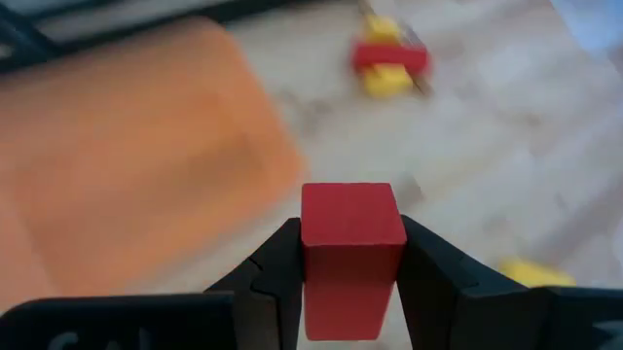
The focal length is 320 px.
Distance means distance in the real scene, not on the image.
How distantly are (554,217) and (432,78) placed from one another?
0.656 ft

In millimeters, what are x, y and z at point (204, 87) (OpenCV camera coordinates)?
(-93, -77, 265)

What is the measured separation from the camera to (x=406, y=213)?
11.45 inches

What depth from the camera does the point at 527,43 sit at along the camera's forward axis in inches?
15.28

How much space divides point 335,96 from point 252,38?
3.67 inches

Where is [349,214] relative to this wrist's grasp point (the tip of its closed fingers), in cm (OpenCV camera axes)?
(0.0, -0.8, -1.4)

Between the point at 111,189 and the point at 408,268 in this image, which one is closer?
the point at 408,268

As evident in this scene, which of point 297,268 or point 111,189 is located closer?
point 297,268

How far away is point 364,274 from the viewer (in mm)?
94

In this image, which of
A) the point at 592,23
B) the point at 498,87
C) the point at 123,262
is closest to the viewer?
the point at 123,262

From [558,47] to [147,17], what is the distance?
0.476 metres

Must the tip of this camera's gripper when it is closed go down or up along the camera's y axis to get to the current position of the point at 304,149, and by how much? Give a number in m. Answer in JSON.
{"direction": "up", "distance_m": 0.045}

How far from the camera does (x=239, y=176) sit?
25.8 centimetres

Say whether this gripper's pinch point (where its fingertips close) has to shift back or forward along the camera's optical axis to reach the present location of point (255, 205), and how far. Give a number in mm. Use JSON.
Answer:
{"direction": "forward", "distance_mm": 146}

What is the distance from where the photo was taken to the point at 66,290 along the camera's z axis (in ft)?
0.689

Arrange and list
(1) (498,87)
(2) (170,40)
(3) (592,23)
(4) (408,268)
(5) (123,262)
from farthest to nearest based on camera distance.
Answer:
(3) (592,23) → (1) (498,87) → (2) (170,40) → (5) (123,262) → (4) (408,268)

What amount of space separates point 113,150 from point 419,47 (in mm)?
282

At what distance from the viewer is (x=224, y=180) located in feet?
0.833

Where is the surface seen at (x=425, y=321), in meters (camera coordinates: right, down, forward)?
(0.027, 0.034, 0.075)

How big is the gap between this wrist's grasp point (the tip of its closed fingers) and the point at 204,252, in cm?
16.4

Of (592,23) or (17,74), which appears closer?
(17,74)

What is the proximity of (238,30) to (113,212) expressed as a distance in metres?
0.187

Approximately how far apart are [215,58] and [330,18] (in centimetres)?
12.5

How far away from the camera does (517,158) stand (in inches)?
13.45

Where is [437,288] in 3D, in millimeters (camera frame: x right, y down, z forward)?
(27, 24, 68)

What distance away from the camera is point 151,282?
8.85 inches

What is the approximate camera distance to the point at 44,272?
0.209 m
